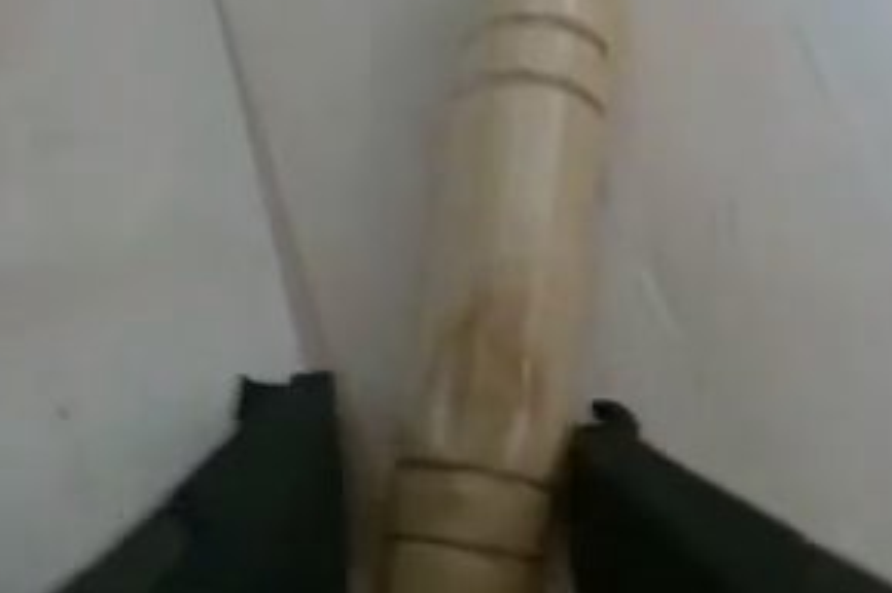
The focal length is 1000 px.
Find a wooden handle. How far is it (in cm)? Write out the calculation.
Position in the image: (489, 418)
Endpoints: (428, 298), (580, 323)
Span in pixels = √((580 − 428)² + (323 − 298)²) = 154 px
Actual span ≈ 1.4 cm
Distance = focal length × actual span / span in pixels = 1000 × 1.4 / 154 = 9.1 cm
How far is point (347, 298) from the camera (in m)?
0.097
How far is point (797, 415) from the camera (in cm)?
10.2
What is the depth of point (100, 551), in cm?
9.3
